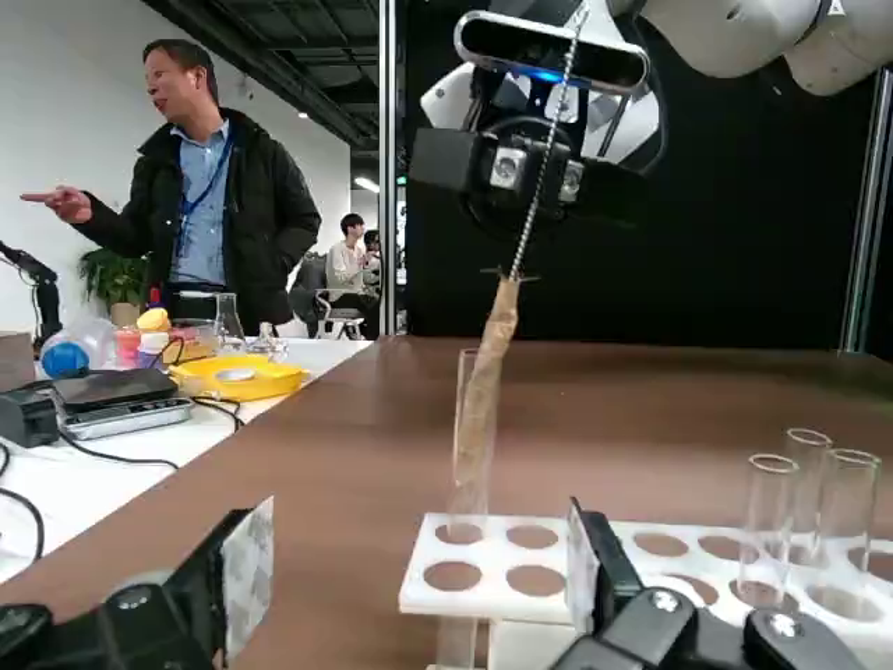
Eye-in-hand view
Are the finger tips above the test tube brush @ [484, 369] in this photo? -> No
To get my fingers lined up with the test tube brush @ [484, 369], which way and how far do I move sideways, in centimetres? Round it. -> Right: 2 centimetres
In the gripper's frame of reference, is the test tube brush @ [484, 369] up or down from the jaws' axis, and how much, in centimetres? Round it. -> Up: 3 centimetres
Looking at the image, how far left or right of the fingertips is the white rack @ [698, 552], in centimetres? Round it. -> Right: 11 centimetres
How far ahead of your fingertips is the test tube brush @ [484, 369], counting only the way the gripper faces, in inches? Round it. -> Around 3 inches
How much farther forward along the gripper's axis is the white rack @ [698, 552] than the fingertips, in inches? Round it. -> Around 3 inches
